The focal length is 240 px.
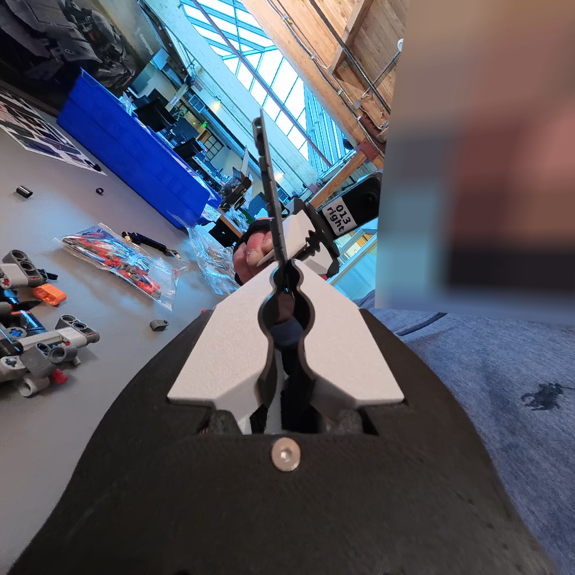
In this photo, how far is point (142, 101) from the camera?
4.556m

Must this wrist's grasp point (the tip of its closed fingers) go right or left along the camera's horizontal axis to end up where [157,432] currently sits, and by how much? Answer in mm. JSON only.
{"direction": "left", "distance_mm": 31}

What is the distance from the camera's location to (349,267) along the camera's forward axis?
14.908 feet

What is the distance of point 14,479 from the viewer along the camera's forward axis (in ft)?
0.308

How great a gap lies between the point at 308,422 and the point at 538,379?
0.638 ft

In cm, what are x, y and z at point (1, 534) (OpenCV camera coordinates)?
(-9.8, 8.5, 8.3)

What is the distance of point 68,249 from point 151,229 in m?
0.206

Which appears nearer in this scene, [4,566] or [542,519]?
[4,566]

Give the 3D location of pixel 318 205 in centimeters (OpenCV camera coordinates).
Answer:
(54.4, -144.2, 423.1)

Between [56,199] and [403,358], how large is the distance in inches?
13.90

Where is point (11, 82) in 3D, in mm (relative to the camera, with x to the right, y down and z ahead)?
(-458, -340, 400)

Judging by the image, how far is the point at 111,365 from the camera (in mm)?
161

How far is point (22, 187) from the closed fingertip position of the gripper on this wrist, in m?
0.258

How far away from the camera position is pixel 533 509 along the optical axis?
0.438 feet

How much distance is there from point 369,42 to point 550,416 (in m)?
4.480

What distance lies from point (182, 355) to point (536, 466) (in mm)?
210

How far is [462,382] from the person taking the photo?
200mm

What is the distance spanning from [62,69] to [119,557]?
0.714m

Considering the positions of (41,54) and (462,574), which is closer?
(462,574)

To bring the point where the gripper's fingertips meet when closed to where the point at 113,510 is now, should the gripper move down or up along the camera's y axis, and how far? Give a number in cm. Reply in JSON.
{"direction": "down", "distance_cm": 5.4}

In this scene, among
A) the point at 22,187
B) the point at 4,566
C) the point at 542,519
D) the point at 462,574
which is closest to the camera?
the point at 462,574

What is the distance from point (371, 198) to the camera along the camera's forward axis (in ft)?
0.866

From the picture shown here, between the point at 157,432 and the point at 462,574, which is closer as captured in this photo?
the point at 462,574

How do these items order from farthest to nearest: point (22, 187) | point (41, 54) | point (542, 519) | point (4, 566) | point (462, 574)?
point (41, 54), point (22, 187), point (542, 519), point (4, 566), point (462, 574)

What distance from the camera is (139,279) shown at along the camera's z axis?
0.245 meters

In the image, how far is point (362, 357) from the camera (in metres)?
0.075

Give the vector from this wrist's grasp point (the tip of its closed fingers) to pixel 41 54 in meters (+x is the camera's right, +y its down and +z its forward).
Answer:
(-0.409, -0.373, 0.249)
